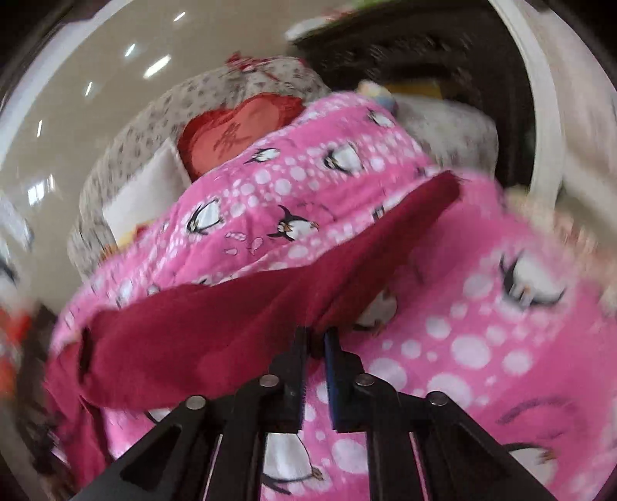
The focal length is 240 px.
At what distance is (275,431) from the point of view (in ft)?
0.213

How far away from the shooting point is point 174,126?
0.627 m

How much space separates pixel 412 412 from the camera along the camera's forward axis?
0.065 metres

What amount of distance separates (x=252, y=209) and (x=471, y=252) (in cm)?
21.4

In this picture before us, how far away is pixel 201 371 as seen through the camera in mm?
154

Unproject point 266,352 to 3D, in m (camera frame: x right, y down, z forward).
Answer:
(-0.027, 0.049, 0.141)

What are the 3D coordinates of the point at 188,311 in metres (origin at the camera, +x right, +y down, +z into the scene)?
(-0.096, 0.030, 0.169)

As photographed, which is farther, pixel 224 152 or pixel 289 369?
pixel 224 152

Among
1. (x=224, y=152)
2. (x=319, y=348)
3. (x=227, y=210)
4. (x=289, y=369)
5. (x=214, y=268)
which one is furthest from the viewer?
(x=224, y=152)

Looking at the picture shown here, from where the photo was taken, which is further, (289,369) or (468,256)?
(468,256)

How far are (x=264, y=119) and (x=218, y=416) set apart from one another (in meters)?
0.701

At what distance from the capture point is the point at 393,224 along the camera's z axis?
133mm

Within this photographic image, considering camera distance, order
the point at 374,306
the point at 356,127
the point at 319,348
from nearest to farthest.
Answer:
the point at 319,348 < the point at 374,306 < the point at 356,127

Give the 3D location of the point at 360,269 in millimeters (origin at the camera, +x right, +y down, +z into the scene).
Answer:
(27, -2, 126)

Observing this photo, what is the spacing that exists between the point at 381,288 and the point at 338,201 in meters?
0.146

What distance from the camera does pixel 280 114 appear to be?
0.559m

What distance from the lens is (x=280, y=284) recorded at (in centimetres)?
17.7

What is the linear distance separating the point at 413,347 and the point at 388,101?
1.407 feet

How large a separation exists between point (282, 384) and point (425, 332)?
0.086 meters

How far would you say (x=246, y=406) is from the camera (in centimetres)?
6.4

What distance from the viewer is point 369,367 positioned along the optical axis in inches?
4.82

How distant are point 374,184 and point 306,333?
204 millimetres

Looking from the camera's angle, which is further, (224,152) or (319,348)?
(224,152)
